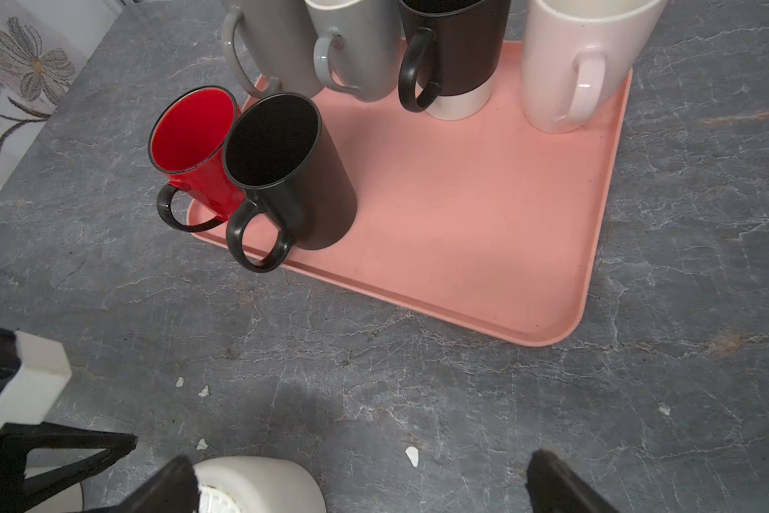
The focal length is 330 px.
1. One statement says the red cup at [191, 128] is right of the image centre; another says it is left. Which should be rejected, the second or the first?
The first
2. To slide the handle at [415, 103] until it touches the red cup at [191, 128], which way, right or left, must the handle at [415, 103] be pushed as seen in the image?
Left
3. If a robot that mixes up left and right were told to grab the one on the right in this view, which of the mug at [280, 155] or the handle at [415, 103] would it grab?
The mug
